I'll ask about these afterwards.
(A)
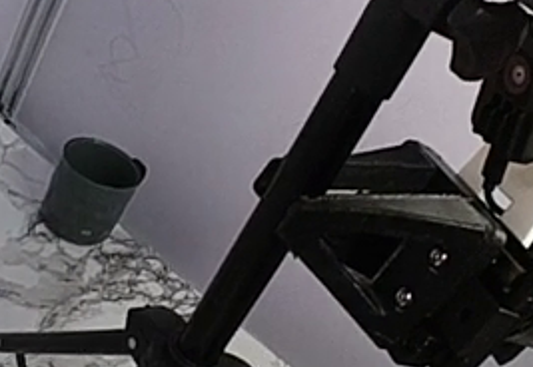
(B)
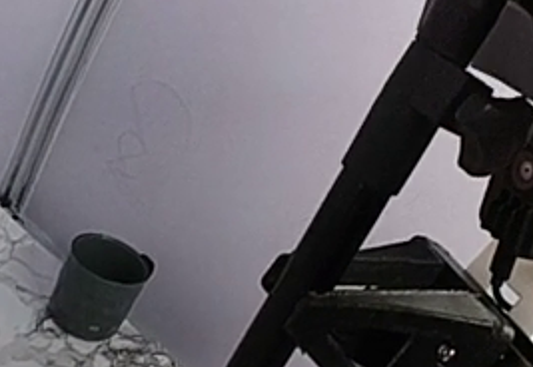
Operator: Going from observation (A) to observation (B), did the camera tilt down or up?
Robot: up
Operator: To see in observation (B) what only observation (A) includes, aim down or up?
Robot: down
